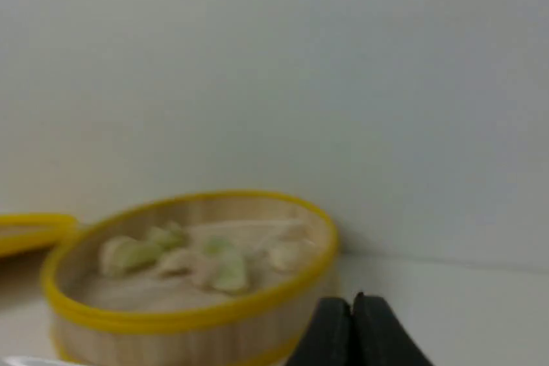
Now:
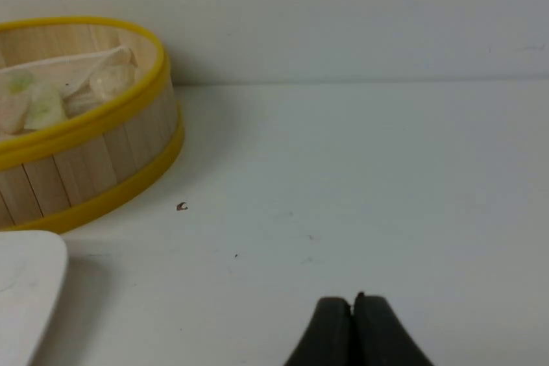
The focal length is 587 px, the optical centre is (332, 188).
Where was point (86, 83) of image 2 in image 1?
[265, 249]
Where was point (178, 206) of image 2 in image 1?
out of view
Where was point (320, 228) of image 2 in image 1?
out of view
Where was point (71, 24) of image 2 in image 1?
[259, 196]
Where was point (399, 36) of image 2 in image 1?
[547, 238]
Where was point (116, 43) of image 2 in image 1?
[293, 215]
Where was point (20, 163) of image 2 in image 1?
[210, 326]
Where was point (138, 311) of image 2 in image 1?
out of view
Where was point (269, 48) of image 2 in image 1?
[422, 233]
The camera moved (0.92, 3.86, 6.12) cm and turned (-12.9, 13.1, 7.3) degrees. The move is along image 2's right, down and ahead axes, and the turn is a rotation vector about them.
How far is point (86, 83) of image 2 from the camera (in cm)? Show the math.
Same point in image 1: (265, 249)
Lens distortion: small
Without the rotation = (265, 249) rotated by (12.9, -13.1, -7.3) degrees = (123, 133)
Parallax in y = 133 - 83 = 50 px
Pixels from centre = 133 - 188 = -55 px
Depth = (focal length * move down - pixels from centre * move ahead) / parallax = (587 * 3.86 - (-55) * 6.12) / 50 = (2265.82 - (-336.6)) / 50 = 2602.42 / 50 = 52.0 cm
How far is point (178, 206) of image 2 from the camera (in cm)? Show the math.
Same point in image 1: out of view, so can't triangulate
Depth by eye ≈ 42.8 cm
